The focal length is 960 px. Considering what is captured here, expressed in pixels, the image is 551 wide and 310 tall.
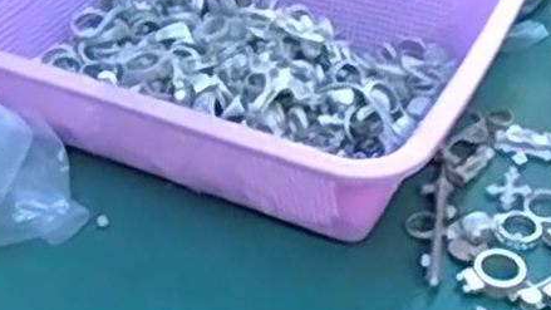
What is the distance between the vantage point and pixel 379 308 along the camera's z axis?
480mm

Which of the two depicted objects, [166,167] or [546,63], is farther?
[546,63]

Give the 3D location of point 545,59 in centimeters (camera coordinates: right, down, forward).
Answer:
(18.1, -6.4, 64.3)

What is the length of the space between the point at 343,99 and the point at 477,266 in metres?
0.13

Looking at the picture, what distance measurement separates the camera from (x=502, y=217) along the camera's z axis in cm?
52.2

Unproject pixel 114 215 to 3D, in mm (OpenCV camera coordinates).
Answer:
(-90, 34, 534)

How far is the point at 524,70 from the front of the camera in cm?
63.3

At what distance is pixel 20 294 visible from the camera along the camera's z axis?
49.4cm

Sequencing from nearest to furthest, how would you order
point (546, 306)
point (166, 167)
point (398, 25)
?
point (546, 306)
point (166, 167)
point (398, 25)

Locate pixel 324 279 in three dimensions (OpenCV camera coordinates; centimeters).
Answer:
(2.5, 6.4, 49.4)

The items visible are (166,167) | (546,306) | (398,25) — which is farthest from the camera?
(398,25)

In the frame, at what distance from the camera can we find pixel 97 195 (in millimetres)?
544

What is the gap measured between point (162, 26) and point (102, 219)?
15.2cm

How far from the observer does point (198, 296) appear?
0.49 meters

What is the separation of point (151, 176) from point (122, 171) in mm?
18

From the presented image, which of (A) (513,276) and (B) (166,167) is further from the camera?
(B) (166,167)

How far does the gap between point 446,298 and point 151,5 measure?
0.28 meters

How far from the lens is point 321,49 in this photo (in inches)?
23.13

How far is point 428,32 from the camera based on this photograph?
2.003 feet

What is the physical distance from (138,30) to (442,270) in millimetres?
255

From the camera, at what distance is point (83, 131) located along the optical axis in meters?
0.55

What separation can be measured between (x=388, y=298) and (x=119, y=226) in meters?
0.15

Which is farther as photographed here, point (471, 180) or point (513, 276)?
point (471, 180)
